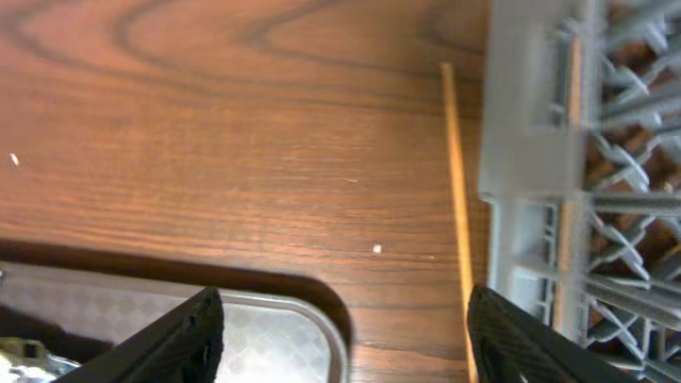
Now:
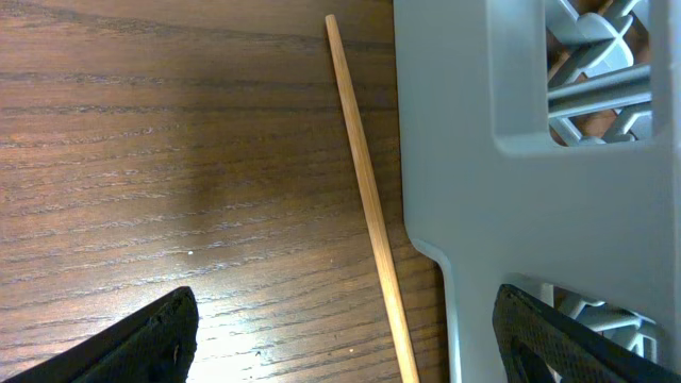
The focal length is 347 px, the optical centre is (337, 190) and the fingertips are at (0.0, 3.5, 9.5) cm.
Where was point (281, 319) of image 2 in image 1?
[395, 229]
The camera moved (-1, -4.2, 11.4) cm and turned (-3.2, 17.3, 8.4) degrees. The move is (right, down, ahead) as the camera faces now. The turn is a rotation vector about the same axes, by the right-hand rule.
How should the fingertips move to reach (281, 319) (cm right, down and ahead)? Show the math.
Same point in image 1: (395, 229)
Lens distortion: small
Without the rotation = (395, 229) rotated by (3.2, -17.3, -8.4) degrees = (293, 208)
Shift in y = 208 - 319 = -111 px
Pixels from centre = 208 - 190 = 18 px
Depth = (focal length * move down - pixels from centre * move ahead) / shift = (347 * (-4.2) - 18 * 11.4) / (-111) = (-1457.4 - 205.2) / (-111) = -1662.6 / (-111) = 15.0 cm
Right of the camera = (x - centre x) * depth / focal length = (281 - 337) * 15.0 / 347 = -2.4 cm
Down from the camera = (y - centre y) * depth / focal length = (319 - 190) * 15.0 / 347 = 5.6 cm
Offset = (right, down, depth) - fingertips = (-2.4, 5.6, 15.0) - (0.0, 3.5, 9.5) = (-2.4, 2.1, 5.5) cm
Between the fingers? no
